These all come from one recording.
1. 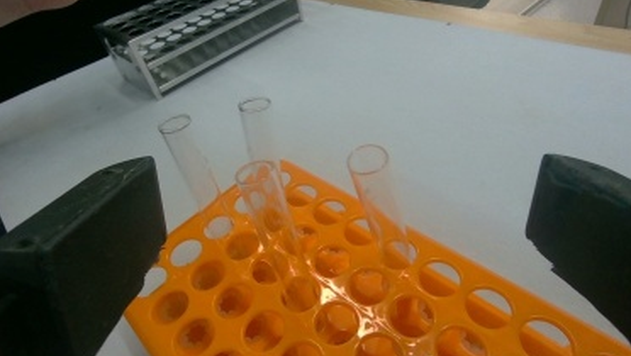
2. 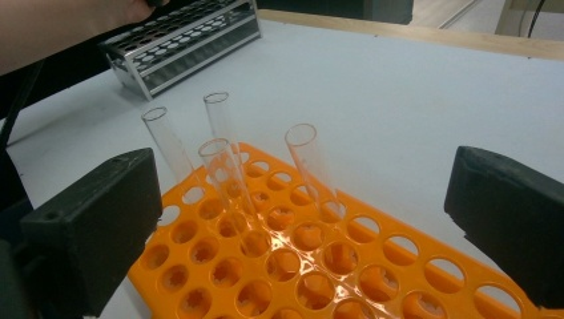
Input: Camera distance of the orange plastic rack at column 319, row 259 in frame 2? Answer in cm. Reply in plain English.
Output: Its depth is about 15.7 centimetres.
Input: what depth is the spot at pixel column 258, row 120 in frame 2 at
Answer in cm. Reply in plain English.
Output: It's roughly 34.7 centimetres from the lens.
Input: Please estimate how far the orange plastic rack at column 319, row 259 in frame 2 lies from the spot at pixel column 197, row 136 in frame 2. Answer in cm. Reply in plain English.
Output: I get 23.8 centimetres.
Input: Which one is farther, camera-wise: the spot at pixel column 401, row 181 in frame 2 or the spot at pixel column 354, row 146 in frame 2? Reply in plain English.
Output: I'd go with the spot at pixel column 354, row 146 in frame 2.
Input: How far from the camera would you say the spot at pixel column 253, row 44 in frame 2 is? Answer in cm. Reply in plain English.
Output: 51.9 centimetres from the camera.
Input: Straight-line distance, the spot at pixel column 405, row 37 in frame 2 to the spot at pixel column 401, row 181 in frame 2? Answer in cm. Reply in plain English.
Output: I get 33.9 centimetres.
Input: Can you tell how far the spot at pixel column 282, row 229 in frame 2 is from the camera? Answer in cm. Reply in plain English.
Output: The depth is 18.2 centimetres.
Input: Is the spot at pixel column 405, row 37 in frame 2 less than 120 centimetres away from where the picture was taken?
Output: Yes
